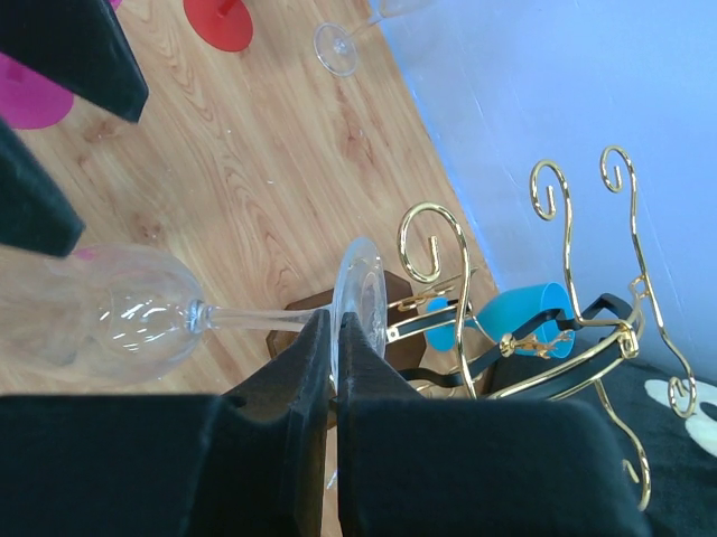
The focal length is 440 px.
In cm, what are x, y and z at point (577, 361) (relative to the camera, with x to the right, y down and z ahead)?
(13.2, 5.7, 25.8)

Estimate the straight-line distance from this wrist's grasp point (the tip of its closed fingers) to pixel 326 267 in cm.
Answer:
35.0

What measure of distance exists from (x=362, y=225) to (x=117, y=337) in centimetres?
38.4

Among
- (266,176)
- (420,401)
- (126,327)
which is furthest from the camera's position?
(266,176)

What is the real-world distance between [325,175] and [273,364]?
437mm

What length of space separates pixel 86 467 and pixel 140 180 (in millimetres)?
395

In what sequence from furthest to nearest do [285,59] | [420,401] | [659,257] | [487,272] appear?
[487,272] > [659,257] > [285,59] > [420,401]

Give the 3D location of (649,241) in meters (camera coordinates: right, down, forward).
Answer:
(0.375, -0.031, 0.550)

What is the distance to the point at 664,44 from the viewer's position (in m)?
0.444

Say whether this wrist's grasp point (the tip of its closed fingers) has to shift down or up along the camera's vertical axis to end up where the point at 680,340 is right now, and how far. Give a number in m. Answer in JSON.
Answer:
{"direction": "down", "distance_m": 0.084}

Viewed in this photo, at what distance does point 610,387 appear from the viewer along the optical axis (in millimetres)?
509

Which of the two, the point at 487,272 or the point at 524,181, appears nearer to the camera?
the point at 524,181

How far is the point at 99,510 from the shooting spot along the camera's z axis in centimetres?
2.9

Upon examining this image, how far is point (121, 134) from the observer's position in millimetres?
372

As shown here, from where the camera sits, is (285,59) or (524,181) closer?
(285,59)

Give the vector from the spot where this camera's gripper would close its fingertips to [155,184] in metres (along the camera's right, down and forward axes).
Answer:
(-0.171, -0.092, 0.236)

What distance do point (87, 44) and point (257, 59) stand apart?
384 mm

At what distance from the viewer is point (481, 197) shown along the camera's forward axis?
0.666 meters

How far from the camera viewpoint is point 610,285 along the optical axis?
614 millimetres

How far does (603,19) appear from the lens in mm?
463

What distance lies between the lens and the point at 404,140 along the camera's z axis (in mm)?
617

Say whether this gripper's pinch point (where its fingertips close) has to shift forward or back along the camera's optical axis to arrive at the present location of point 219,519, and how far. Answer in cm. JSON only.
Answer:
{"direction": "back", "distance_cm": 11.0}

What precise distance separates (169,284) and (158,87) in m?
0.286

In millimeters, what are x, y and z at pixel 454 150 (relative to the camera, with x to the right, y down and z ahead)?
(148, -173, 652)

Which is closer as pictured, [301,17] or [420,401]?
[420,401]

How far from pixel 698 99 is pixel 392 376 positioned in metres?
0.539

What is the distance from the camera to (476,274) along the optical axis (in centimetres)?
68.7
